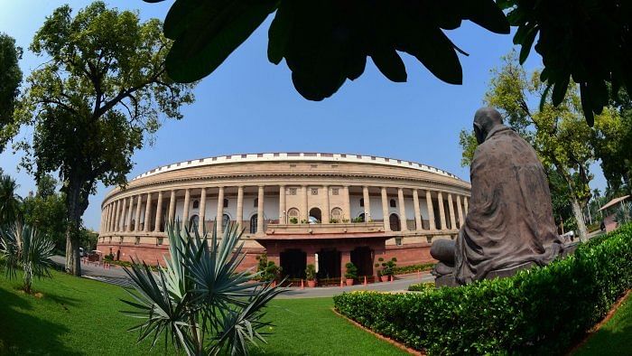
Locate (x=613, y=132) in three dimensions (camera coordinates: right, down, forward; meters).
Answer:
(17.48, -2.68, 21.73)

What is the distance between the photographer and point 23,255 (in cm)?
1012

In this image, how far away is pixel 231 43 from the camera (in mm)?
883

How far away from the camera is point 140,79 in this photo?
20.8 metres

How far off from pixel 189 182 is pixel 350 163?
60.6 ft

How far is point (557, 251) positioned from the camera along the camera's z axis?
696 centimetres

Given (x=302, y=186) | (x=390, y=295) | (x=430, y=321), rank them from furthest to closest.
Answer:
(x=302, y=186) → (x=390, y=295) → (x=430, y=321)

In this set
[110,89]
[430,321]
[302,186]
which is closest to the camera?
[430,321]

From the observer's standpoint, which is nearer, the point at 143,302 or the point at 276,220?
the point at 143,302

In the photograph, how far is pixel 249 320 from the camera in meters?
4.97

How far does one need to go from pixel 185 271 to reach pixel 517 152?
21.1 feet

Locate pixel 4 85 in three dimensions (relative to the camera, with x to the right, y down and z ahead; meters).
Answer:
(-16.28, -4.84, 19.36)

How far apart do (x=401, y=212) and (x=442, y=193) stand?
804 cm

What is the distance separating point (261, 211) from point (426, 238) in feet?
61.9

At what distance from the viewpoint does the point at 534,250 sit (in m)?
6.93

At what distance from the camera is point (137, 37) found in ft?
65.0

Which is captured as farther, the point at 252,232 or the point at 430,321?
the point at 252,232

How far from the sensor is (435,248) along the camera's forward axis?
9.15 metres

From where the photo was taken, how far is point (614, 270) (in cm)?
814

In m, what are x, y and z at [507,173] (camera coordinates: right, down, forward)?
(3.69, -0.10, 7.11)

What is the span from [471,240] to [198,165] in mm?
39709

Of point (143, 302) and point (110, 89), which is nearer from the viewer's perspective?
point (143, 302)

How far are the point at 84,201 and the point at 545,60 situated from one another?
2545 centimetres
